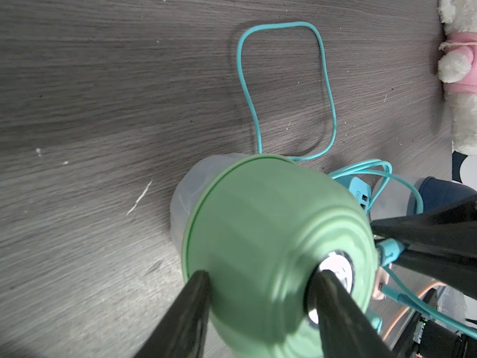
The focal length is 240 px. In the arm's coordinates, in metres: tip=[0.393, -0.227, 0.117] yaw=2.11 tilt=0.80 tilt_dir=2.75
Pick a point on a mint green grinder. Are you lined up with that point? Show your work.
Mint green grinder: at (276, 217)
Where the gripper would land, going straight down: (260, 284)
Offset right in the picture ≈ 0.000 m
Offset up in the picture ≈ 0.027 m
Picture right, in the arm's axes = (cos(yaw), sin(yaw)) = (cos(2.11), sin(2.11)) = (-0.513, 0.858)
Picture up, in the arm's axes = (-sin(yaw), cos(yaw)) = (-0.858, -0.513)
Move = offset right × picture right + offset up × picture up = 0.000 × (-0.513, 0.858) + 0.027 × (-0.858, -0.513) = (-0.023, -0.014) m
Target = tip + move = (0.393, -0.227) + (-0.023, -0.014) = (0.370, -0.241) m
Distance to move = √((-0.023)² + (-0.014)²) = 0.027 m
Lined up (within 0.02 m)? 0.027 ≥ 0.02, so no
